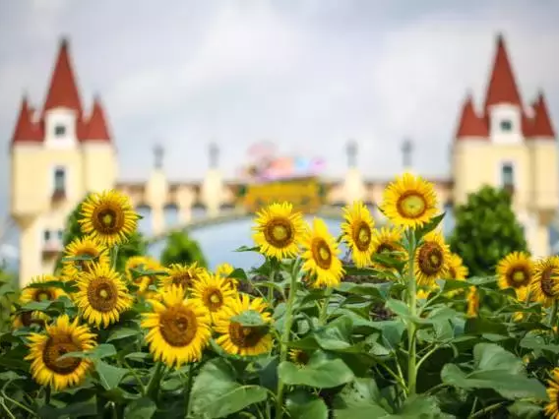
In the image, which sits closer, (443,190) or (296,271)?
(296,271)

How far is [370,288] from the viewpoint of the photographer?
241cm

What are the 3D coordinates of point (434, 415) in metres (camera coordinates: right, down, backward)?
(0.37, 0.49, -2.18)

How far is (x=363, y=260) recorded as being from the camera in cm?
241

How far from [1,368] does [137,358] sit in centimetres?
45

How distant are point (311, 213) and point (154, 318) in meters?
27.8

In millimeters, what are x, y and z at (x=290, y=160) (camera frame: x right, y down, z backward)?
(371, -1595, -30249)

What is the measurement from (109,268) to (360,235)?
0.73 m

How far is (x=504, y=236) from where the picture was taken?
33.5ft

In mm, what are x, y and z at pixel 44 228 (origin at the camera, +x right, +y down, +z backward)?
(-7755, 634, -30556)

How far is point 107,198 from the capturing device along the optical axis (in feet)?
8.77

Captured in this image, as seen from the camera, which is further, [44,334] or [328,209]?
[328,209]

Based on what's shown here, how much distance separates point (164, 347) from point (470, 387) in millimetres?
719

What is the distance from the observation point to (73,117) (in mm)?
30803

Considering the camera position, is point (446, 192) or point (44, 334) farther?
point (446, 192)

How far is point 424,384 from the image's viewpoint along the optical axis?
2481mm

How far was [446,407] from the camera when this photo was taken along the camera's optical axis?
2.37m

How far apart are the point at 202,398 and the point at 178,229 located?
27452mm

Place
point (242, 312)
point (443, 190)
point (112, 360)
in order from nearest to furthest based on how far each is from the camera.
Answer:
1. point (242, 312)
2. point (112, 360)
3. point (443, 190)

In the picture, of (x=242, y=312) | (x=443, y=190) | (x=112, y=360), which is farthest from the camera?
(x=443, y=190)

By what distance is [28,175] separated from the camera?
100ft

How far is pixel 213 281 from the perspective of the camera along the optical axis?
237 centimetres

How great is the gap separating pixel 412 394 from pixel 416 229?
0.42m
